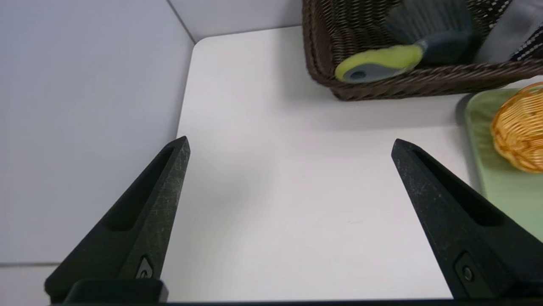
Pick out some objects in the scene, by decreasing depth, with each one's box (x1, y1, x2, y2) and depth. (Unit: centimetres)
1. brown wicker basket: [302, 0, 543, 101], 44.4 cm
2. green tray: [465, 89, 543, 242], 31.9 cm
3. green handled brush: [335, 0, 476, 83], 31.6 cm
4. small tan wicker basket: [491, 82, 543, 173], 31.5 cm

